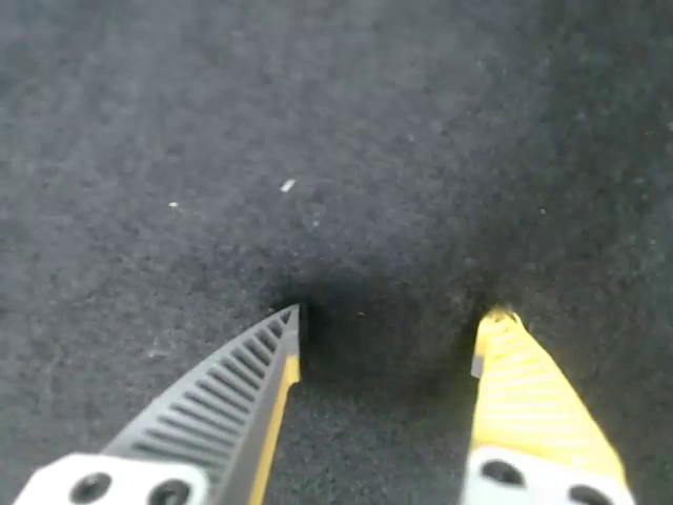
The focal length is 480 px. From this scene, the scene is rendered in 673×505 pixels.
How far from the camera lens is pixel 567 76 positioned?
0.279ft

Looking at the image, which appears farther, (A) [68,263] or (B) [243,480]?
(A) [68,263]

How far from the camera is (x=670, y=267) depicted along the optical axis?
0.10 meters

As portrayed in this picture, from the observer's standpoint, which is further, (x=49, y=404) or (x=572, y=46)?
(x=49, y=404)

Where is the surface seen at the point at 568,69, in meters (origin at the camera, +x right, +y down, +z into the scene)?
(0.043, -0.031, 0.085)

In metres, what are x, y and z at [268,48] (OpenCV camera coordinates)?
(-0.010, -0.034, 0.082)

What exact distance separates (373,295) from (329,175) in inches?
1.14

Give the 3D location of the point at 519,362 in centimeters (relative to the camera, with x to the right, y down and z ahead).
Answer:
(3.9, 2.3, 9.5)

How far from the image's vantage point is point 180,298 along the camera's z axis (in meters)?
0.10

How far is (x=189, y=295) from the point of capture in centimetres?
10.4

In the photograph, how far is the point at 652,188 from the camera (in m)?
0.09

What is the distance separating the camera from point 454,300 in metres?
0.10

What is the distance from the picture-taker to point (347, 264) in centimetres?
10.1

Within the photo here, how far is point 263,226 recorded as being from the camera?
9.7 cm

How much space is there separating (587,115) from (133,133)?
0.08 m

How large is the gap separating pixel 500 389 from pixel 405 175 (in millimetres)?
44

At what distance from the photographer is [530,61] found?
0.08m

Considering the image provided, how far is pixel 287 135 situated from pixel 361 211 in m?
0.02

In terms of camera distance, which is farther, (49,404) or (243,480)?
(49,404)

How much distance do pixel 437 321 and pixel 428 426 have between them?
0.105ft

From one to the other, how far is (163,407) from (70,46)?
0.07 m
